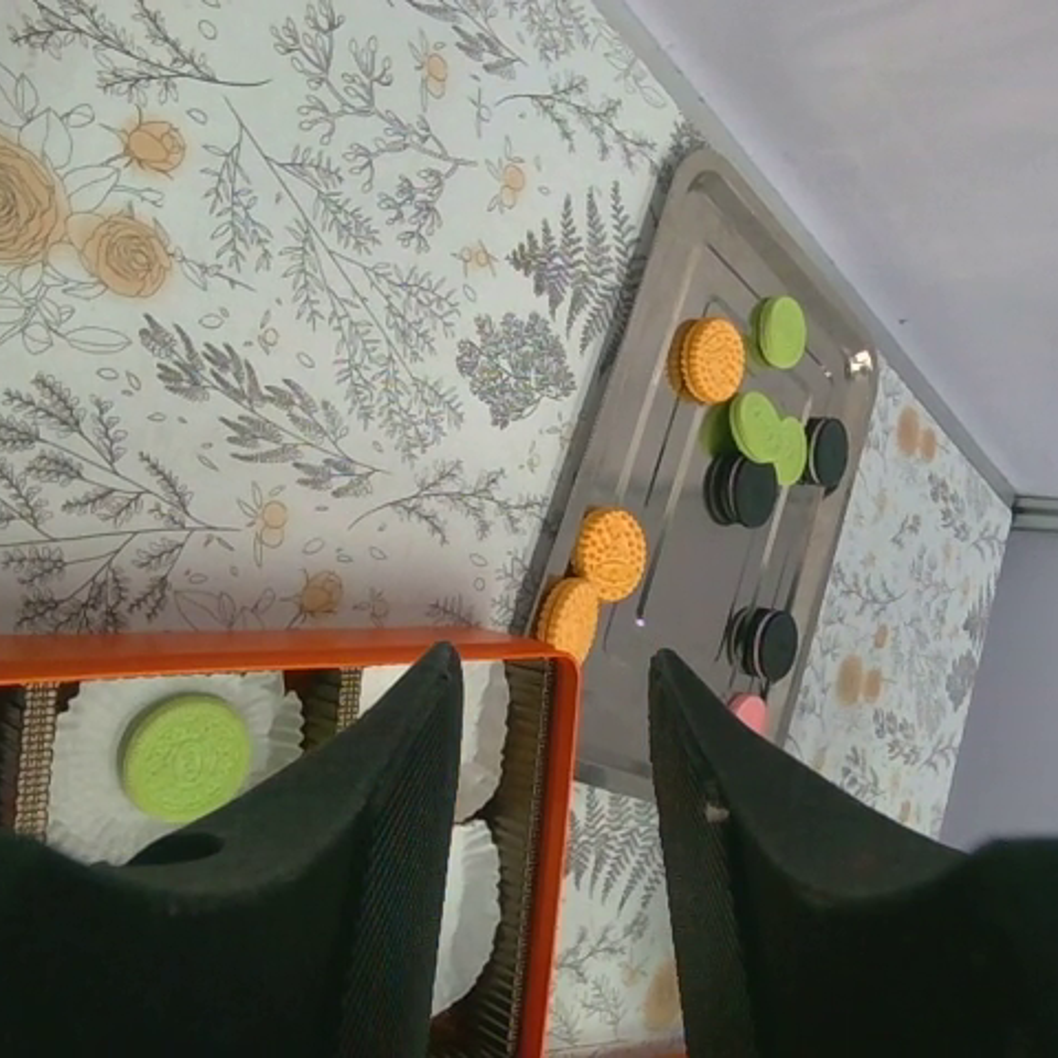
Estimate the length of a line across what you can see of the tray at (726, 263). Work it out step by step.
True span ≈ 35.3 cm
Edge pixels: (624, 793), (777, 224)
Apparent span = sqrt((777 - 624)^2 + (793 - 224)^2) = 589 px
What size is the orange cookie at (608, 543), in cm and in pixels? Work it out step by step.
True span ≈ 4.8 cm
Edge pixels: (608, 508), (608, 600)
Apparent span = 600 - 508 = 92 px
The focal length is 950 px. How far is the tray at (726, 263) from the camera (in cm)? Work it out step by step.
Distance = focal length * true span / apparent span = 950 * 35.3 / 589 = 56.9 cm
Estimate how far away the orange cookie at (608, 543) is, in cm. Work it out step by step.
Distance = focal length * true span / apparent span = 950 * 4.8 / 92 = 49.6 cm
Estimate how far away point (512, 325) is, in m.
0.443
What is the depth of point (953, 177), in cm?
54.6
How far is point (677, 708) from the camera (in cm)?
11.5
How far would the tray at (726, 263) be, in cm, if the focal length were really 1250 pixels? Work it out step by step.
Distance = focal length * true span / apparent span = 1250 * 35.3 / 589 = 74.9 cm
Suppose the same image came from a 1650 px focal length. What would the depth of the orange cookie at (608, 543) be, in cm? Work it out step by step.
Distance = focal length * true span / apparent span = 1650 * 4.8 / 92 = 86.1 cm
